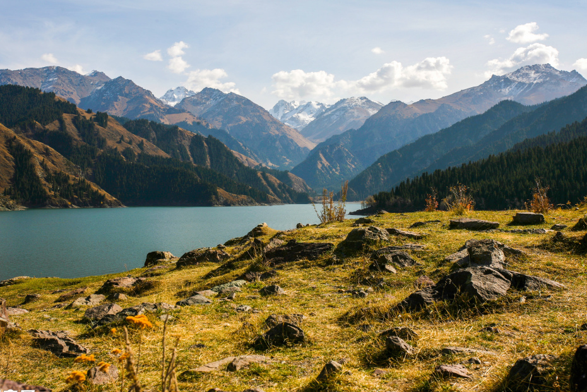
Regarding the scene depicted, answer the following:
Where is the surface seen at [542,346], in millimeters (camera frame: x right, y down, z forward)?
(3670, 2225, 4852)

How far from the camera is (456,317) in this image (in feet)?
22.4

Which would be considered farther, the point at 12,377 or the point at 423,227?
the point at 423,227

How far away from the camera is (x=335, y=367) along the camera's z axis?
5055 millimetres

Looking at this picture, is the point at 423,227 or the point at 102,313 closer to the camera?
the point at 102,313

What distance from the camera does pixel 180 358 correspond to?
6.65 metres

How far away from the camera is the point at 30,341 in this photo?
7.67 meters

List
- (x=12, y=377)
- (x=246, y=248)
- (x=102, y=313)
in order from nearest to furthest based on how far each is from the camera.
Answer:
(x=12, y=377) < (x=102, y=313) < (x=246, y=248)

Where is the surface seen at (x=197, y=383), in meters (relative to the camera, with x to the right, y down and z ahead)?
(-1.56, 3.06, 5.45)

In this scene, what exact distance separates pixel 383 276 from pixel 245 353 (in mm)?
5606

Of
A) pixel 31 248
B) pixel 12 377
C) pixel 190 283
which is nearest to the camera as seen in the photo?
pixel 12 377

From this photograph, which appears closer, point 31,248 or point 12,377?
point 12,377

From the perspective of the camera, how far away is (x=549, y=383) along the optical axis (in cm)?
372

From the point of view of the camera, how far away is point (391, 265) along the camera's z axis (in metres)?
11.4

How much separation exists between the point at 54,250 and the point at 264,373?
58058 mm

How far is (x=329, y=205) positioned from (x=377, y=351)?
1984 centimetres

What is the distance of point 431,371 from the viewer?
4.87m

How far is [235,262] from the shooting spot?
1670 centimetres

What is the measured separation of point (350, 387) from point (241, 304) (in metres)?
6.23

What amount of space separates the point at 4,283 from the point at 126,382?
3064 centimetres

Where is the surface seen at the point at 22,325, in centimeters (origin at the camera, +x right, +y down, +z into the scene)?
(-798, 382, 992)

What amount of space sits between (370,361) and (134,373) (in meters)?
4.17

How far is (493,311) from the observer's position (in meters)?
6.78
